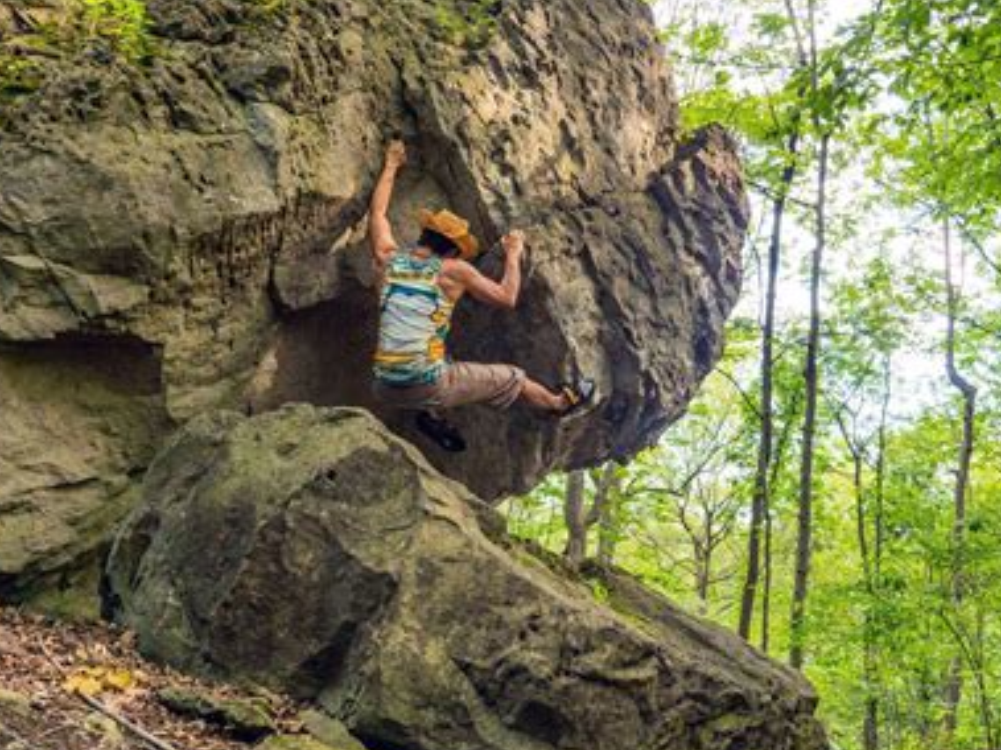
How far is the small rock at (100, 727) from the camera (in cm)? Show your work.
Endpoints: (87, 714), (119, 741)
True span: about 20.9 cm
Span in the image = sqrt((119 - 87)^2 + (741 - 714)^2) = 42 px
Focal length: about 840 px
Distance from the camera = focal length * true span / span in the image = 840 * 20.9 / 42 = 418.0 cm
